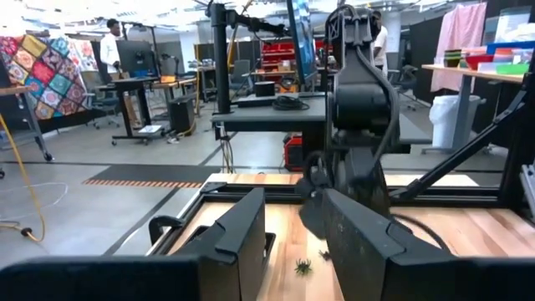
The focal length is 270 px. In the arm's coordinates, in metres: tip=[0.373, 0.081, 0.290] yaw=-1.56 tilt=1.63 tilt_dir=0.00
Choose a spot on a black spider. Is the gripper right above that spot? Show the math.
Black spider: pixel (303, 268)
Going straight down, the gripper lands: below the image
Error right in the image ≈ 0.030 m
Error up in the image ≈ 0.295 m
Image right, in the arm's axes = (cos(yaw), sin(yaw)) = (cos(-1.56), sin(-1.56)) = (0.011, -1.000)
Image up, in the arm's axes = (-sin(yaw), cos(yaw)) = (1.000, 0.011)
Move = error right * image right + error up * image up = 0.030 * (0.011, -1.000) + 0.295 * (1.000, 0.011) = (0.295, -0.027) m
Target = tip + move = (0.373, 0.081) + (0.295, -0.027) = (0.668, 0.054) m
Length of the move = sqrt(0.295^2 + (-0.027)^2) = 0.296 m
Lined up (within 0.02 m)? 0.296 >= 0.02, so no
